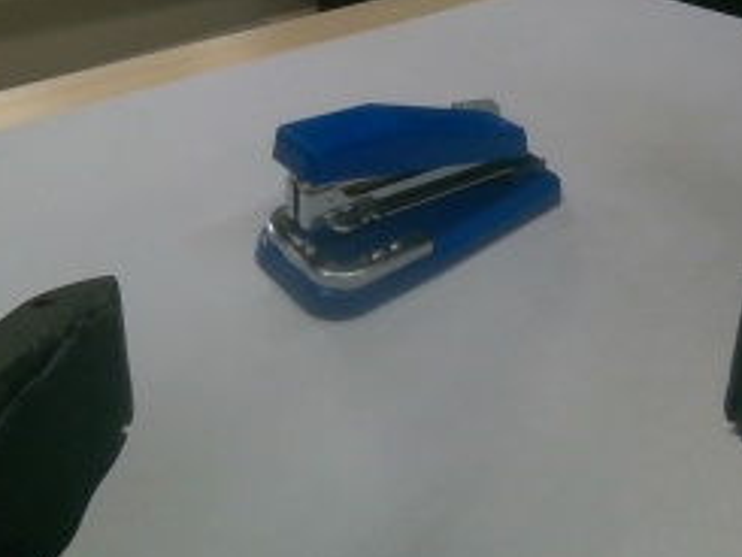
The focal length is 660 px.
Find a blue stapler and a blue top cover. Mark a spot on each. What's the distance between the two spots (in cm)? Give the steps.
Blue stapler: pixel (416, 177), depth ≈ 25.1 cm
Blue top cover: pixel (377, 140), depth ≈ 22.5 cm
Offset across the image ≈ 1.8 cm
Depth offset = 25.1 − 22.5 = 2.6 cm
Straight-line distance = √(offset across the image² + depth offset²) = √(1.8² + 2.6²) = 3.2 cm
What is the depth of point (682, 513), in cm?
17.8
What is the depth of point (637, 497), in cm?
18.2
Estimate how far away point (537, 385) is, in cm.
21.2
